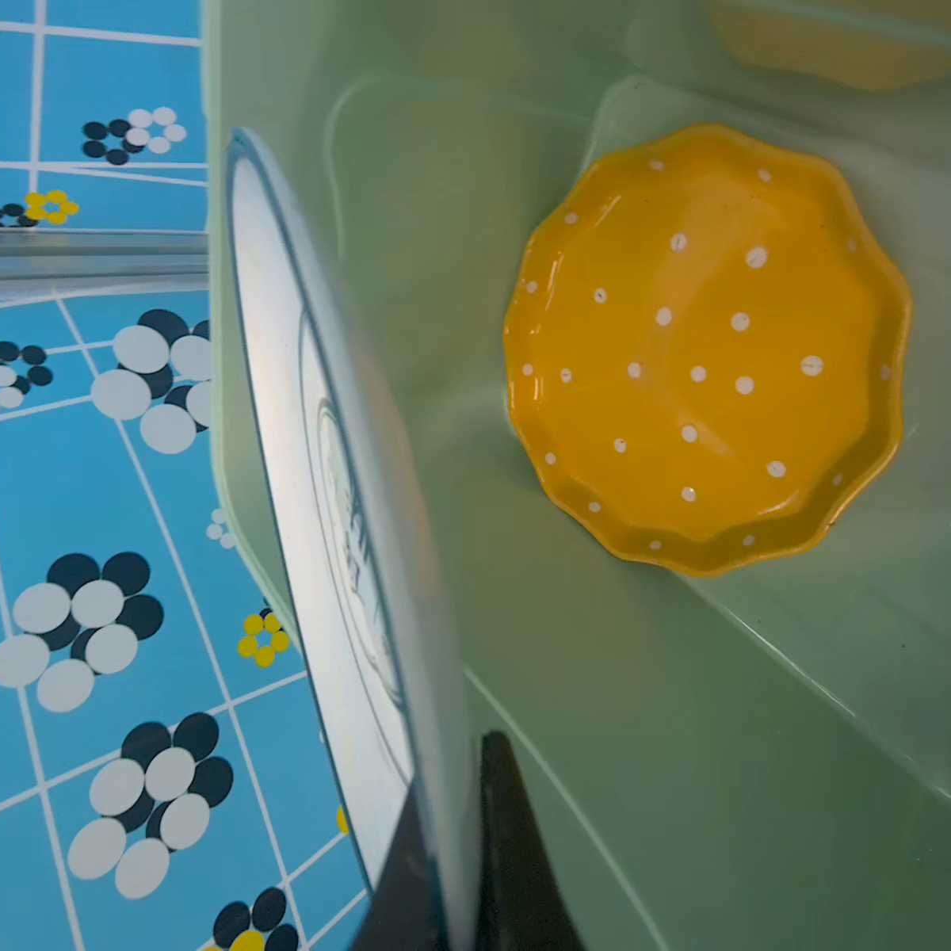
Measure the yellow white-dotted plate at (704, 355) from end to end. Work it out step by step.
Actual size ~ 18.3 cm
Edge pixels: (504, 336), (903, 365)
Size in the image = sqrt((903 - 504)**2 + (365 - 336)**2) = 400 px
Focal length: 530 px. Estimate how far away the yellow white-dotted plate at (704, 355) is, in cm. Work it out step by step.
Depth = focal length * actual size / size in the image = 530 * 18.3 / 400 = 24.2 cm
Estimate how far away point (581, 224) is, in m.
0.276
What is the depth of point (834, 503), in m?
0.219
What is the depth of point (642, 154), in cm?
24.7
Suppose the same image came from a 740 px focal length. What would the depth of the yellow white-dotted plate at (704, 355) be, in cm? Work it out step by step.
Depth = focal length * actual size / size in the image = 740 * 18.3 / 400 = 33.9 cm
